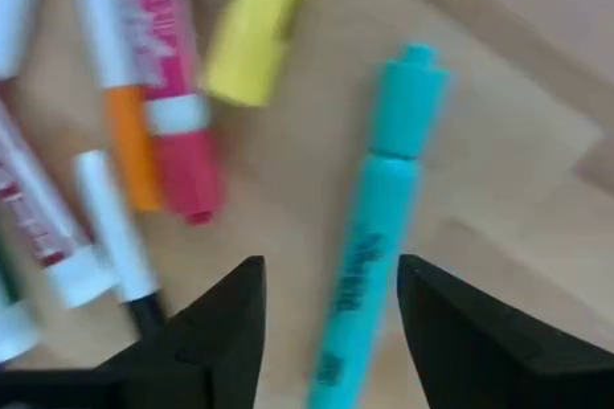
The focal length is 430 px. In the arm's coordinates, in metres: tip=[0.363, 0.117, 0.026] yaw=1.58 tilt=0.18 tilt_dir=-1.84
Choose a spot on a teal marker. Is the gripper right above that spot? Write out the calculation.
Teal marker: pixel (371, 285)
Spot straight below the gripper: (345, 249)
Error right in the image ≈ 0.008 m
Error up in the image ≈ -0.010 m
Image right, in the arm's axes = (cos(yaw), sin(yaw)) = (cos(1.58), sin(1.58)) = (-0.009, 1.000)
Image up, in the arm's axes = (-sin(yaw), cos(yaw)) = (-1.000, -0.009)
Move = error right × image right + error up × image up = 0.008 × (-0.009, 1.000) + (-0.010) × (-1.000, -0.009) = (0.010, 0.008) m
Target = tip + move = (0.363, 0.117) + (0.010, 0.008) = (0.373, 0.125) m
Distance to move = √(0.010² + 0.008²) = 0.013 m
Lined up (within 0.02 m)? 0.013 < 0.02, so yes
